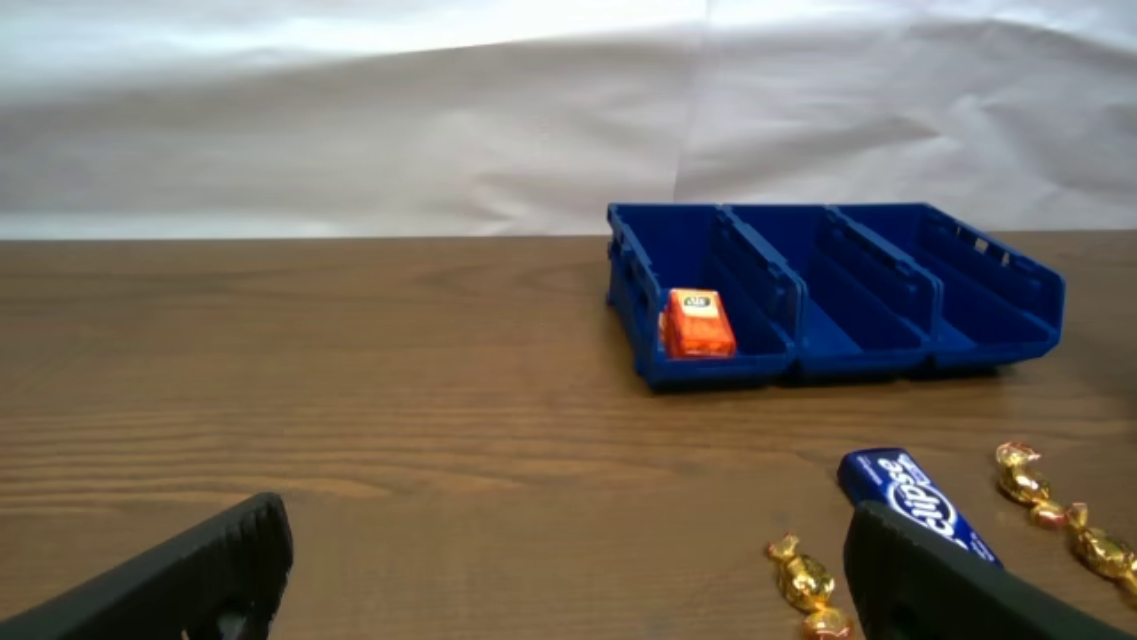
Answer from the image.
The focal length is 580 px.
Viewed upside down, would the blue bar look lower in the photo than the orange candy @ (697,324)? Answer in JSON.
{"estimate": "no"}
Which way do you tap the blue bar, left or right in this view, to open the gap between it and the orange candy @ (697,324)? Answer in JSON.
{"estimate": "right"}
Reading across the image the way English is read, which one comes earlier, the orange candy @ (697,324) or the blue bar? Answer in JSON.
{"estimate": "the orange candy"}
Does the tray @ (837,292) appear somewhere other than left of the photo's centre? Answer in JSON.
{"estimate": "yes"}
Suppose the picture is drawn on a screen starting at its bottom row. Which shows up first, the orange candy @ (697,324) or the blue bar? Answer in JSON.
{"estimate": "the blue bar"}
